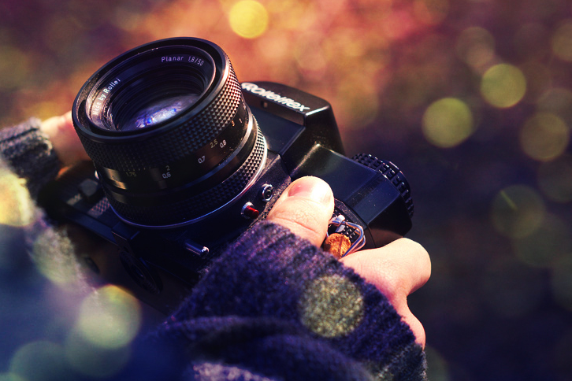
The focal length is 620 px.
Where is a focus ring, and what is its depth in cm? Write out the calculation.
Pixel: (172, 137)
Edge pixels: (97, 164), (242, 99)
Span in the image = sqrt((242 - 97)^2 + (164 - 99)^2) = 159 px
Actual span: about 5.7 cm
Distance = focal length * actual span / span in the image = 620 * 5.7 / 159 = 22.2 cm
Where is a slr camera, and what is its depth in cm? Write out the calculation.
Pixel: (205, 167)
Edge pixels: (63, 173), (400, 173)
Span in the image = 400 - 63 = 337 px
Actual span: about 13.5 cm
Distance = focal length * actual span / span in the image = 620 * 13.5 / 337 = 24.8 cm
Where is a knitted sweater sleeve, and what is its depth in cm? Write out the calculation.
Pixel: (28, 153)
Edge pixels: (10, 127), (48, 181)
Span in the image = sqrt((48 - 10)^2 + (181 - 127)^2) = 66 px
Actual span: about 3.3 cm
Distance = focal length * actual span / span in the image = 620 * 3.3 / 66 = 31.0 cm
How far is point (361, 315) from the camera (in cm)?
20.8
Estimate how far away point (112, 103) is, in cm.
25.0
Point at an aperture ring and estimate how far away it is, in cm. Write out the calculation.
Pixel: (195, 201)
Edge pixels: (126, 222), (263, 165)
Span in the image = sqrt((263 - 126)^2 + (222 - 165)^2) = 148 px
Actual span: about 5.8 cm
Distance = focal length * actual span / span in the image = 620 * 5.8 / 148 = 24.3 cm
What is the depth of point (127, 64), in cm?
25.2
